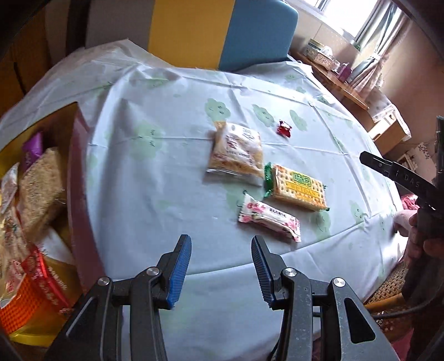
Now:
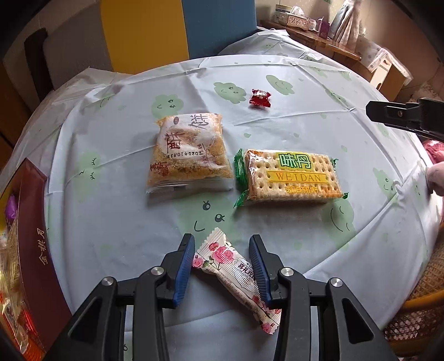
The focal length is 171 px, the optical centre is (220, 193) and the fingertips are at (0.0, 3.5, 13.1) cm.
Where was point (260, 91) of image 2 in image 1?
[285, 123]
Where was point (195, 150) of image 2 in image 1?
[245, 154]
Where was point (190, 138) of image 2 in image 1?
[243, 144]
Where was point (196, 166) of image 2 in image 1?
[245, 164]
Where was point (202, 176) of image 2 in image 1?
[247, 172]
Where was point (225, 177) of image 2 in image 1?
[260, 177]
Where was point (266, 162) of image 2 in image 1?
[286, 175]
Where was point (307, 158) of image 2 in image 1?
[309, 180]
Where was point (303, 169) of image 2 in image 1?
[306, 186]
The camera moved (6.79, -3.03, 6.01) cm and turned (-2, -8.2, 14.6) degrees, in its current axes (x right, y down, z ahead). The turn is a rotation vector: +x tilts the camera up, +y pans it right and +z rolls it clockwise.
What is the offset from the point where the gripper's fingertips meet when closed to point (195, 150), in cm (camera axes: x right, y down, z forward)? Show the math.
Match in image 1: (245, 154)
Lens distortion: small
With the camera's turn undone = (245, 154) rotated by (2, 8.2, -14.6) degrees = (259, 138)
Shift in x = 259 - 195 = 64 px
Pixels from centre = 259 - 220 = 39 px
Depth = (focal length * move right - pixels from centre * move ahead) / shift = (171 * 6.79 - 39 * 6.01) / 64 = (1161.09 - 234.39) / 64 = 926.7 / 64 = 14.5 cm
Right of the camera: about -2.2 cm
Down from the camera: about -3.8 cm
Offset = (right, down, depth) - fingertips = (-2.2, -3.8, 14.5) - (0.0, 3.5, 13.1) = (-2.2, -7.3, 1.4) cm
Between the fingers? no
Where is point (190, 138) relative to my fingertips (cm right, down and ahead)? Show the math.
Match in image 1: (243, 144)
Lens distortion: small
With the camera's turn undone = (243, 144) rotated by (2, 8.2, -14.6) degrees = (254, 129)
Shift in x = 254 - 190 = 64 px
Pixels from centre = 254 - 220 = 34 px
Depth = (focal length * move right - pixels from centre * move ahead) / shift = (171 * 6.79 - 34 * 6.01) / 64 = (1161.09 - 204.34) / 64 = 956.75 / 64 = 14.9 cm
Right of the camera: about -2.7 cm
Down from the camera: about -5.1 cm
Offset = (right, down, depth) - fingertips = (-2.7, -5.1, 14.9) - (0.0, 3.5, 13.1) = (-2.7, -8.6, 1.8) cm
Between the fingers? no
